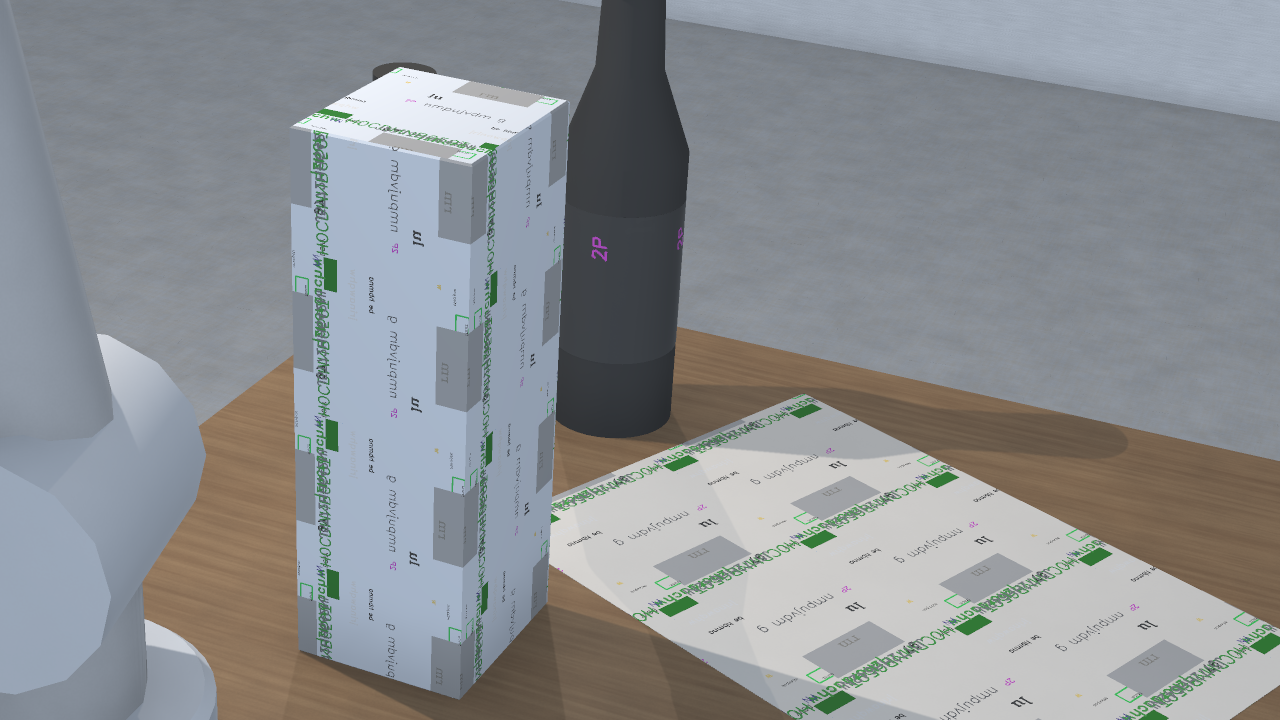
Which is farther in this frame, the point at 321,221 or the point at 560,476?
the point at 560,476

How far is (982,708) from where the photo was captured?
0.826 m

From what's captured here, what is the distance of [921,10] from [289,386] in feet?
8.684

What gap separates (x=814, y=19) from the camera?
360.8 centimetres

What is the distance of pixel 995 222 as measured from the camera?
9.601 ft

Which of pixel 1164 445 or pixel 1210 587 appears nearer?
pixel 1210 587

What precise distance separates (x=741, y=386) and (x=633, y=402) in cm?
8.5

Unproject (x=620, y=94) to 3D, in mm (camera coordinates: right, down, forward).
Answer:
(-9, -120, 946)

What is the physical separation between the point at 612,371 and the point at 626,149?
0.365 feet

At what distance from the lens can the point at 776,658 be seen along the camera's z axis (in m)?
0.849

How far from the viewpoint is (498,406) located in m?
0.781

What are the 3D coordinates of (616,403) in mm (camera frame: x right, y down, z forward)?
(-11, 21, 1002)

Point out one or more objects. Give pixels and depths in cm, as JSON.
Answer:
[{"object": "box", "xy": [425, 371], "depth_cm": 75.5}]

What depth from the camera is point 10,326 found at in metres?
0.651

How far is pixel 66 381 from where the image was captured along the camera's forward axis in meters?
0.670

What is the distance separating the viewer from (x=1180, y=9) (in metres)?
3.378

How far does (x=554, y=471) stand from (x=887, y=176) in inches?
84.60
